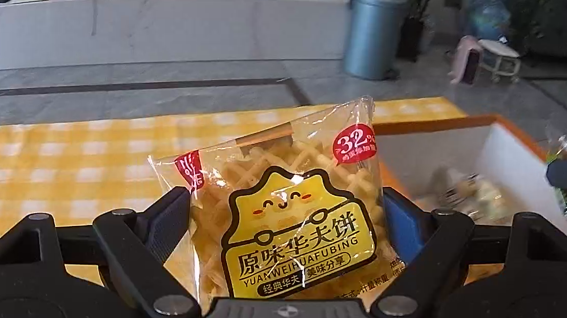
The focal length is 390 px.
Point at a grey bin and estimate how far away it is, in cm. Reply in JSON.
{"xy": [372, 33], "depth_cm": 162.1}
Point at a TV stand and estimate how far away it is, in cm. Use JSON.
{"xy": [121, 23], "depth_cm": 145.2}
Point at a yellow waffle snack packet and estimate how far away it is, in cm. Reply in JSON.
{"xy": [295, 222], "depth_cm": 12.3}
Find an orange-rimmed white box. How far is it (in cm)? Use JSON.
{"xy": [505, 151], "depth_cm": 39.5}
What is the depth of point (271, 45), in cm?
171.2
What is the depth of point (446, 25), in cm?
226.3
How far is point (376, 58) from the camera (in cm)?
167.1
